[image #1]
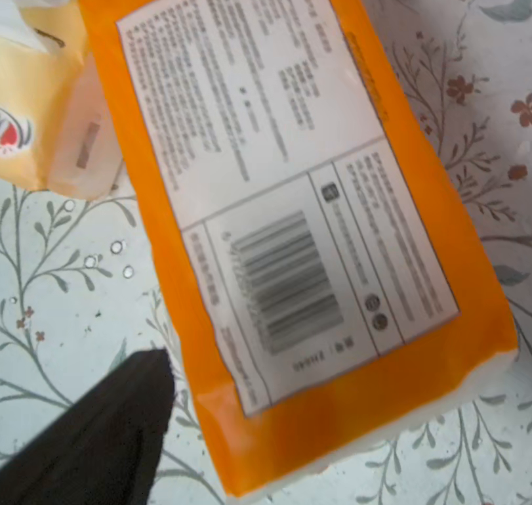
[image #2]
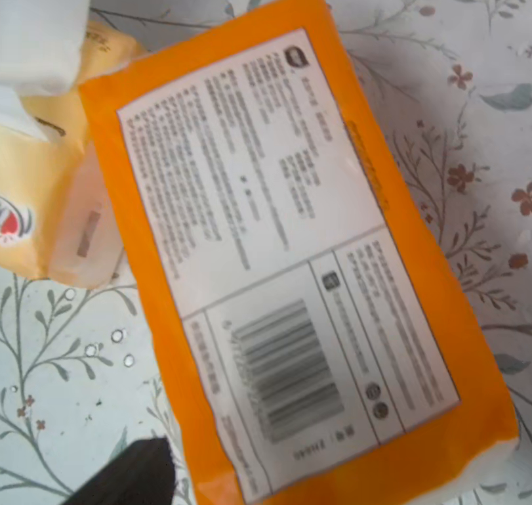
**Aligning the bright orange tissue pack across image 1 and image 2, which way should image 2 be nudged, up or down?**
up

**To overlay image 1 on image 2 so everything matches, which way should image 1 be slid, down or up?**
down

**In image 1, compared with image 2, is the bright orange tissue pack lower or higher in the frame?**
higher

